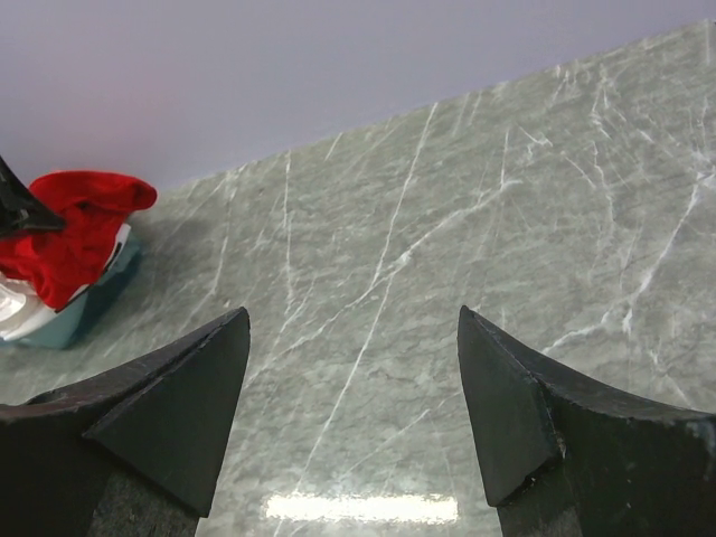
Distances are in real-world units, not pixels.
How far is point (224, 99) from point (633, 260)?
57.6cm

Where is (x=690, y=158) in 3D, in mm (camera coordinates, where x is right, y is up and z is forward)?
(303, 102, 407)

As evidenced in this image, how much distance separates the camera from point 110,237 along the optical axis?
0.564m

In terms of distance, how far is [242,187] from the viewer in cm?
69.5

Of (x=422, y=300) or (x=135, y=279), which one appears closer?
(x=422, y=300)

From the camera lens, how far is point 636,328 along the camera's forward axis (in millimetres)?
339

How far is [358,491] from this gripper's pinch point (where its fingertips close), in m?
0.258

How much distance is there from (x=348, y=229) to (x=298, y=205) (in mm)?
108

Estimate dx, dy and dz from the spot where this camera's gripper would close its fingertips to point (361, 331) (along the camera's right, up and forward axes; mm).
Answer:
(-1, -46, 291)

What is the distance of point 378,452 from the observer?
1.188 feet

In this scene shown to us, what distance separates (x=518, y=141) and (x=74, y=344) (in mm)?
664

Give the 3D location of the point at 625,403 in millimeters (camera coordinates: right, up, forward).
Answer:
(42, -22, 71)

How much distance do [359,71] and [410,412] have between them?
45.5 centimetres

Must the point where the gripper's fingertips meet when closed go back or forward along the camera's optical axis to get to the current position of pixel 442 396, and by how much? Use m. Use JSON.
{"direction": "forward", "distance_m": 0.219}

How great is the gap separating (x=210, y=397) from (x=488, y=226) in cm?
38.6

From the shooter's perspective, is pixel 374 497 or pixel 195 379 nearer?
pixel 195 379

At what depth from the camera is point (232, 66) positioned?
60.9 centimetres

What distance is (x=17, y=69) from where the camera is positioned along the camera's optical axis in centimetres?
64.1

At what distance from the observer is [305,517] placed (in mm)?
355

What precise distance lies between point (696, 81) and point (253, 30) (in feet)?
1.704

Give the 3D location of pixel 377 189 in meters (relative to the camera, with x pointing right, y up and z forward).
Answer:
(0.012, 0.099, 0.559)

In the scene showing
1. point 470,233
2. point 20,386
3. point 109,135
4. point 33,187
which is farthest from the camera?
point 109,135

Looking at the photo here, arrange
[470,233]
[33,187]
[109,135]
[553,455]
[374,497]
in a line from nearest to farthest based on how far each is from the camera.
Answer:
[553,455], [374,497], [470,233], [33,187], [109,135]

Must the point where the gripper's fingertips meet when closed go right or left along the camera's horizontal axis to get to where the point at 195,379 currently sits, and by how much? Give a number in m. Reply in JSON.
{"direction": "left", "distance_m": 0.035}

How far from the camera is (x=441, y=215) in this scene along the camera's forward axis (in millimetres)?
490

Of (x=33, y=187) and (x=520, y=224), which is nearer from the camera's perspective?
(x=520, y=224)

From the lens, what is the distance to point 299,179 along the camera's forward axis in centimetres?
64.3
